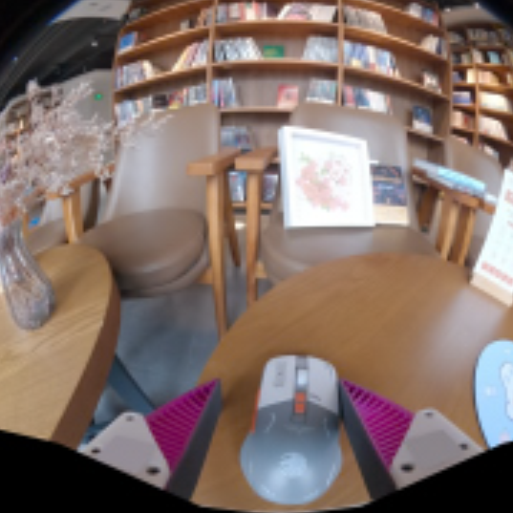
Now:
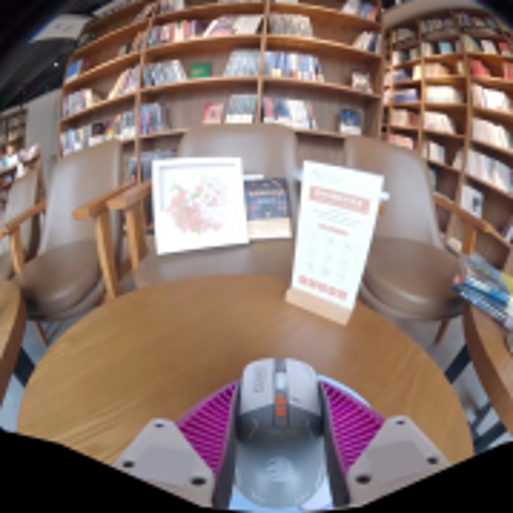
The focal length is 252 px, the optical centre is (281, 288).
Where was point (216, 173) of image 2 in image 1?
[344, 151]
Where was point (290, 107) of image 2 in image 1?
[370, 98]
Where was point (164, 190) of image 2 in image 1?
[294, 160]
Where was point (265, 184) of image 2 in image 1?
[383, 170]
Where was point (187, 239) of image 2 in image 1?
[317, 215]
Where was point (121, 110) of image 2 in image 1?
[187, 84]
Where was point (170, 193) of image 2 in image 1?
[300, 164]
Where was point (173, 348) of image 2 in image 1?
[416, 323]
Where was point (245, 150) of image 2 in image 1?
[359, 134]
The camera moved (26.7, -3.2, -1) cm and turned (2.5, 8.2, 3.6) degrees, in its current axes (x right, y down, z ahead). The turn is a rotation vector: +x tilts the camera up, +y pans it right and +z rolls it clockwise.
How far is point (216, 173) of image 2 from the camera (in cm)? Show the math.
Same point in image 1: (344, 151)
Lens distortion: too large to triangulate
Estimated depth ≈ 69.8 cm
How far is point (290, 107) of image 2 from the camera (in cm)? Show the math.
Same point in image 1: (370, 98)
Lens distortion: too large to triangulate
Estimated depth ≈ 135.5 cm
